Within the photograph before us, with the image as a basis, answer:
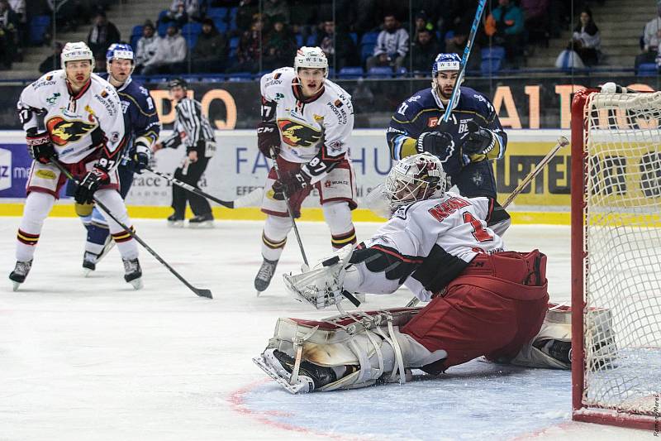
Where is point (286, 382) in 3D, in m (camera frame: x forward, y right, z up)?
(6.01, -0.13, -0.48)

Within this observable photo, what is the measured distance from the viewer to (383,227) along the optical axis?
244 inches

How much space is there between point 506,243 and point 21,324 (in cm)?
614

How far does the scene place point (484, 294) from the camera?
240 inches

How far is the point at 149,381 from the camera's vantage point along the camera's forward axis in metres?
6.42

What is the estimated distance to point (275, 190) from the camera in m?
10.2

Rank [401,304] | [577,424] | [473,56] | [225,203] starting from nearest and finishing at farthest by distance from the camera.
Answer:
[577,424], [401,304], [225,203], [473,56]

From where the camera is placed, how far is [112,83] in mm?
11941

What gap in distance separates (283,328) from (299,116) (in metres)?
4.14

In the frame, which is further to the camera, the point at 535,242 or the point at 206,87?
the point at 206,87

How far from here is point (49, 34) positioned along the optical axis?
19552mm

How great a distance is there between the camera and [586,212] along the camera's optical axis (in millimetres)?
5295

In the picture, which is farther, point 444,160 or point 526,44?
point 526,44

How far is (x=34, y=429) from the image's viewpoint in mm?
5243

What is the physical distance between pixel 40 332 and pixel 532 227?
8600 mm

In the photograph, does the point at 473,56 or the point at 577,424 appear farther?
the point at 473,56

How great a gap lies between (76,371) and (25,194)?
12062 mm

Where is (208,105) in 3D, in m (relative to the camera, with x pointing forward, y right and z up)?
(18.39, -1.11, 1.04)

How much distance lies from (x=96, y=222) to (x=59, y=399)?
6082mm

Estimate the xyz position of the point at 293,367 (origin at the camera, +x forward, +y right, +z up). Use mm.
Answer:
(6060, -110, -440)

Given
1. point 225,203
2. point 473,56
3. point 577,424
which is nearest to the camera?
point 577,424

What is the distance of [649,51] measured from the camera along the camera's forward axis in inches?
637

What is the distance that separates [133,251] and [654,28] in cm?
671
